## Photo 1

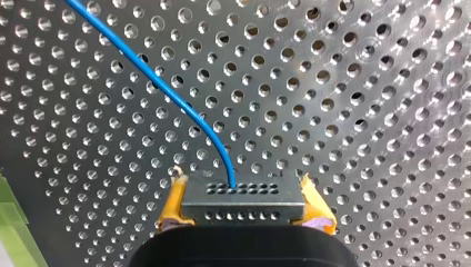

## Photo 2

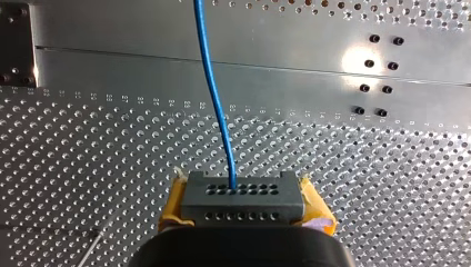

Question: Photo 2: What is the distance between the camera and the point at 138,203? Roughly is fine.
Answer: around 19 inches

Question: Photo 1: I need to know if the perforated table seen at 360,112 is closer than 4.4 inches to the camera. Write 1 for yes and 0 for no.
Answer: 0

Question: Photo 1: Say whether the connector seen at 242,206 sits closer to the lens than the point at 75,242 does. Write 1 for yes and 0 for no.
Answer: 1

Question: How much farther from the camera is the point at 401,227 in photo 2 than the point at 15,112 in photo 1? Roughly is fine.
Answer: 9 inches

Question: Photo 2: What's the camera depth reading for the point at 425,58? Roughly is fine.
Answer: around 17 inches

